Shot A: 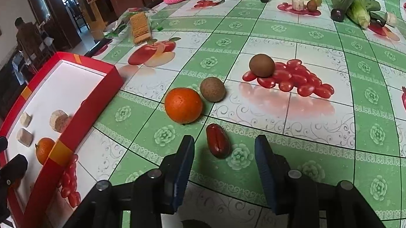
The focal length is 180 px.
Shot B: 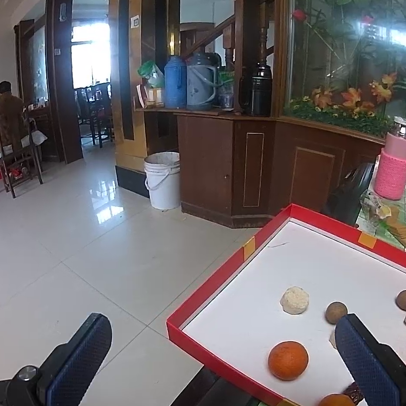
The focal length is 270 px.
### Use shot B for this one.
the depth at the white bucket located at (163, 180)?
1.847 m

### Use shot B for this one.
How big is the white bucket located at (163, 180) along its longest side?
0.447 m

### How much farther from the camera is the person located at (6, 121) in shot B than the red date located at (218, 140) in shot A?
1.713 m

